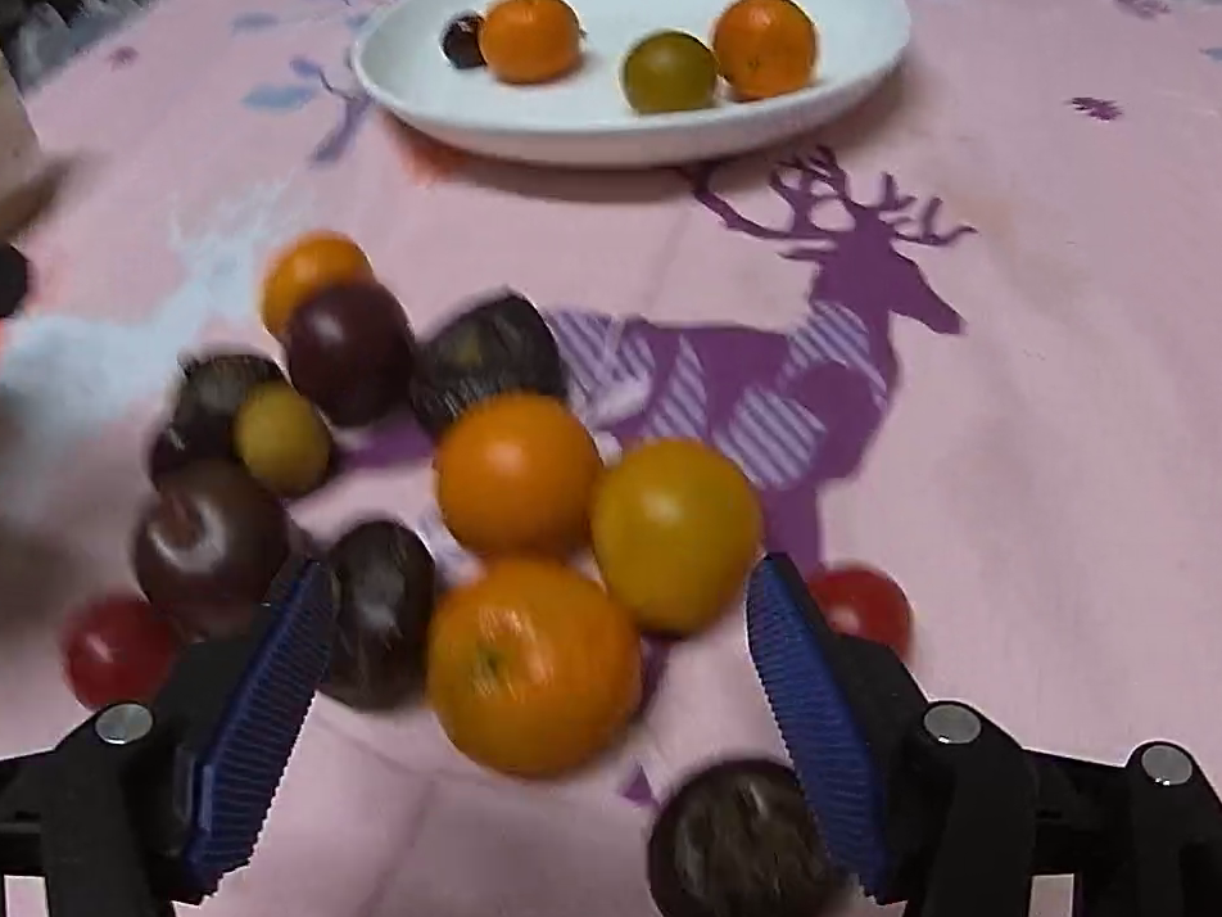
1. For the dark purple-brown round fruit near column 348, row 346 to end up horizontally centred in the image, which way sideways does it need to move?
Right.
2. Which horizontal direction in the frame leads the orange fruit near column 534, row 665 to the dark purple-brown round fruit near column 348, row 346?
Left.
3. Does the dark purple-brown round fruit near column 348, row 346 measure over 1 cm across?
Yes.
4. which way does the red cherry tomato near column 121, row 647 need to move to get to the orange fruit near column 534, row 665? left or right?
Right.
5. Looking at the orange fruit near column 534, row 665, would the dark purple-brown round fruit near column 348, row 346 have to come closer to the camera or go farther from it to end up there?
Closer.
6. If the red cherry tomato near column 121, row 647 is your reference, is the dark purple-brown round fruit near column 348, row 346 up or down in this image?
Up.
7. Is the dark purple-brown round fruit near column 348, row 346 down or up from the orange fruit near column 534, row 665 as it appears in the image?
Up.
